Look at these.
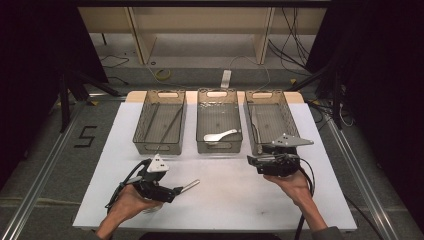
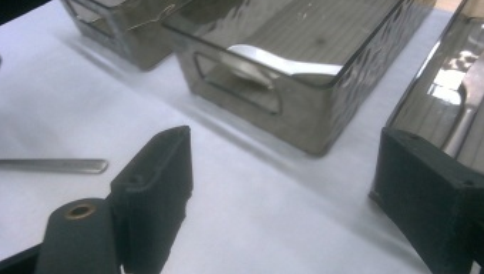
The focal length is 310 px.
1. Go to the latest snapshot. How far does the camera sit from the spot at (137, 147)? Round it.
The spot at (137, 147) sits about 27cm away.
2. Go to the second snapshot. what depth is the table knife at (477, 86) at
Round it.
About 25cm.
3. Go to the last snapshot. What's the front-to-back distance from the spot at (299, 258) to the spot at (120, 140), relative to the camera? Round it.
8cm farther.
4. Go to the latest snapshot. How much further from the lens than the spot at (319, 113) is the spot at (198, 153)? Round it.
Depth difference is 6cm.
